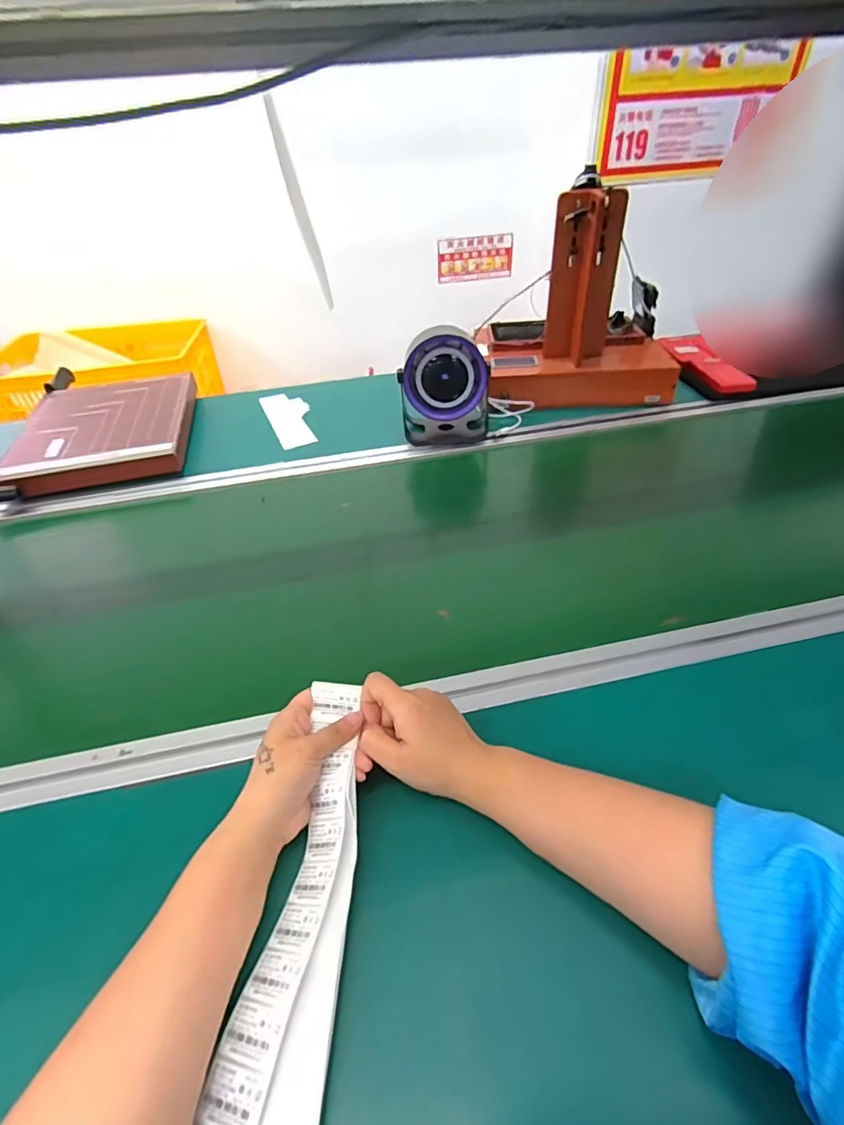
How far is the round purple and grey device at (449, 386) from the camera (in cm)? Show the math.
Opposite edges: (441, 326), (441, 445)
Real size ≈ 17.9 cm
Size in pixels = 445 - 326 = 119 px
Focal length ≈ 520 px
Depth = focal length × real size / size in pixels = 520 × 17.9 / 119 = 78.2 cm
